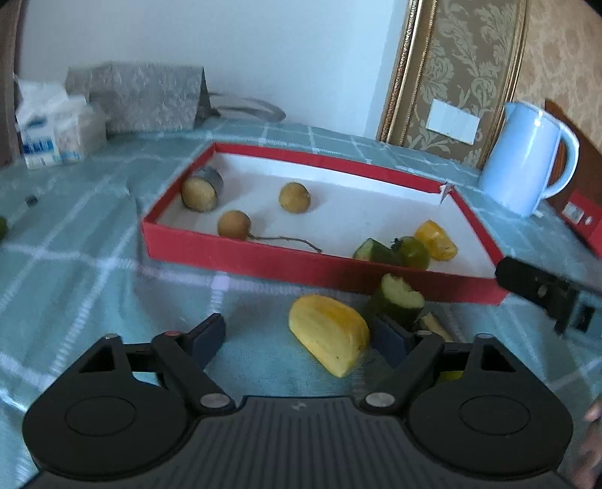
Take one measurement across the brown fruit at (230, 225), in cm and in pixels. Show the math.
Physical span ≈ 2.7 cm
Edge pixels: (216, 225), (251, 225)
Apparent span = 251 - 216 = 35 px
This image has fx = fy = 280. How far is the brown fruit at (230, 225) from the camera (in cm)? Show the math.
Depth = focal length × physical span / apparent span = 280 × 2.7 / 35 = 21.6 cm
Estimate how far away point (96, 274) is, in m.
0.17
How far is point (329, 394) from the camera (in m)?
0.14
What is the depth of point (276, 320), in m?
0.18
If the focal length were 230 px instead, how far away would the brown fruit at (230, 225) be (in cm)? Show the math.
Depth = focal length × physical span / apparent span = 230 × 2.7 / 35 = 17.7 cm
